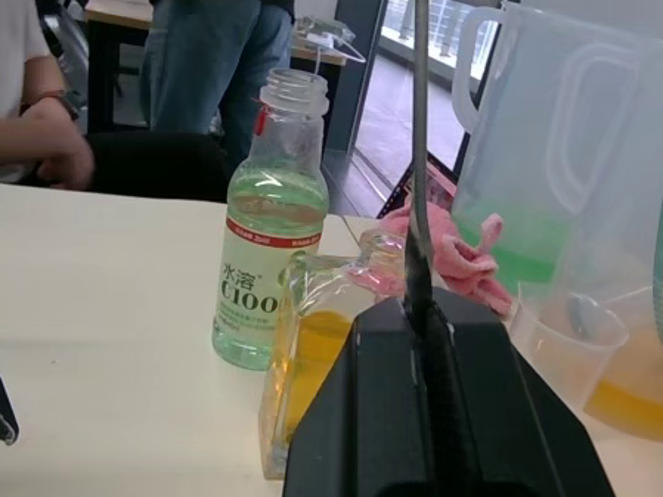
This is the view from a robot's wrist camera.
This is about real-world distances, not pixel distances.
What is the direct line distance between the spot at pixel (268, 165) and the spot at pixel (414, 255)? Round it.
11 inches
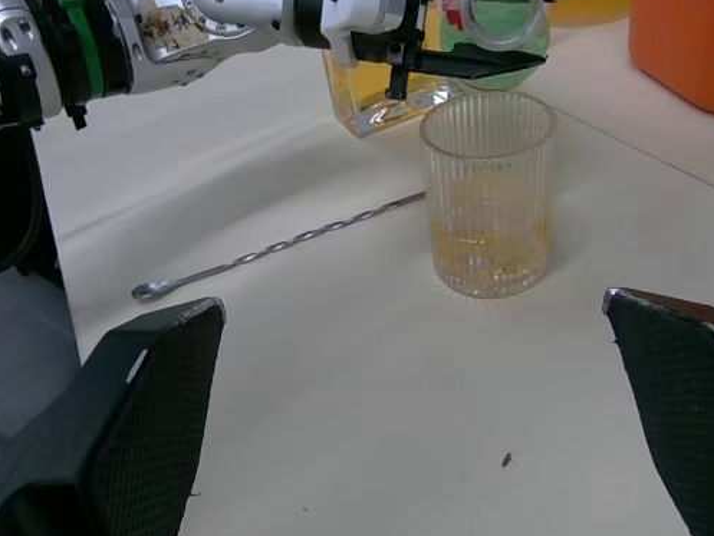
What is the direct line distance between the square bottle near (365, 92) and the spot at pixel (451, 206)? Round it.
8 inches
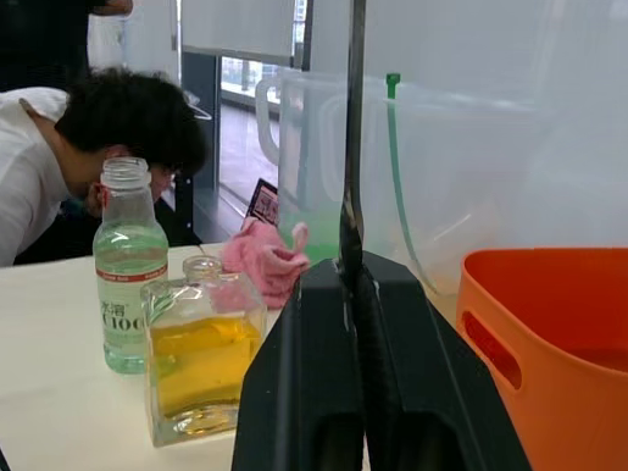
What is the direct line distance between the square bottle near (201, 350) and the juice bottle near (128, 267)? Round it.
4 inches
